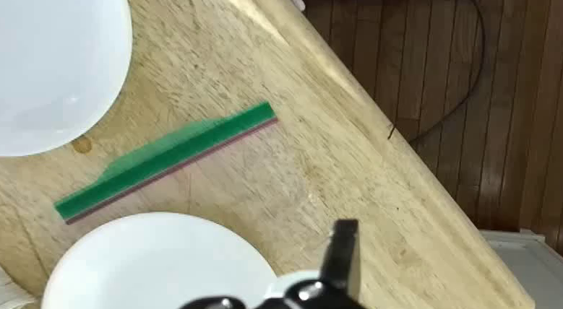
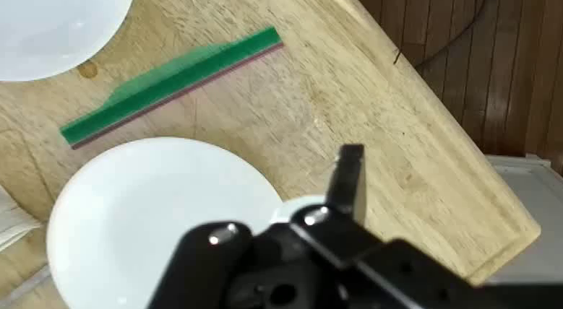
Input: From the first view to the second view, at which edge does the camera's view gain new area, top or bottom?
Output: bottom
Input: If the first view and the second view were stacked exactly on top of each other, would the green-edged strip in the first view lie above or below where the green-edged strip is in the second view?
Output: below
